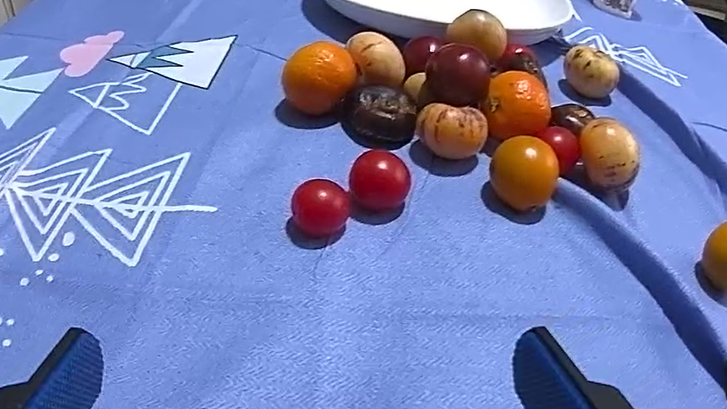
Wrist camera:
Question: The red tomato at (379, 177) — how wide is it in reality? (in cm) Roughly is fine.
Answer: about 3cm

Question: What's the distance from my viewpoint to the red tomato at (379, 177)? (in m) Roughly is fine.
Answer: about 0.24m

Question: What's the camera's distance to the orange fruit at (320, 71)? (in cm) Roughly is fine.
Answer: about 29cm

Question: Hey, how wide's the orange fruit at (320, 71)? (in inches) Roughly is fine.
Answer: about 2in

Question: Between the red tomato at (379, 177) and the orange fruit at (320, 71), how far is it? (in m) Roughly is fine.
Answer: about 0.09m

